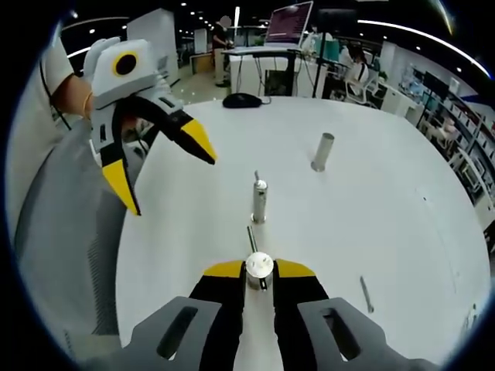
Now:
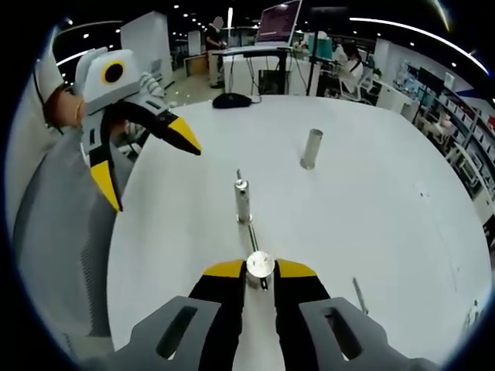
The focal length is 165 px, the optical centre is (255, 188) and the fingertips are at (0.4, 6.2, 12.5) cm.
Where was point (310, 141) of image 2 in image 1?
[322, 145]
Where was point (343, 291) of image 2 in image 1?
[348, 291]
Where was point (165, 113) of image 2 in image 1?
[179, 112]
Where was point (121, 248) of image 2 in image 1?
[131, 247]
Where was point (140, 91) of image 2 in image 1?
[155, 86]
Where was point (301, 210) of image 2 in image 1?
[311, 212]
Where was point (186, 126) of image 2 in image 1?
[201, 129]
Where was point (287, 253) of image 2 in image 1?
[290, 255]
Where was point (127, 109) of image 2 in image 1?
[139, 105]
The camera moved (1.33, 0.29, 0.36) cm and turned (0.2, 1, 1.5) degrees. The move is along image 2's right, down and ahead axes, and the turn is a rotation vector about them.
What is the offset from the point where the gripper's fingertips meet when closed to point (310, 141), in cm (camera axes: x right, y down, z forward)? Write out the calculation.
Match in image 1: (322, 145)
Lens distortion: small
With the camera's turn undone = (322, 145) rotated by (-0.2, -1, -1.5) degrees = (317, 144)
Disparity in x = 317 - 310 = 7 px, too small to triangulate
Estimated depth ≈ 22.1 cm
Right of the camera ≈ 8.0 cm
Down from the camera ≈ -6.9 cm
From the fingertips = (right, down, depth) - fingertips = (8.0, -6.9, 22.1) - (0.4, 6.2, 12.5) = (7.6, -13.1, 9.6) cm
Would closing now pinch that exact spot? no
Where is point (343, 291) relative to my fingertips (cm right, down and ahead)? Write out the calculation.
Match in image 1: (348, 291)
Lens distortion: too large to triangulate
Estimated depth ≈ 13.4 cm
Right of the camera ≈ 9.6 cm
Down from the camera ≈ 11.3 cm
From the fingertips = (right, down, depth) - fingertips = (9.6, 11.3, 13.4) - (0.4, 6.2, 12.5) = (9.2, 5.1, 0.9) cm
Would closing now pinch that exact spot? no
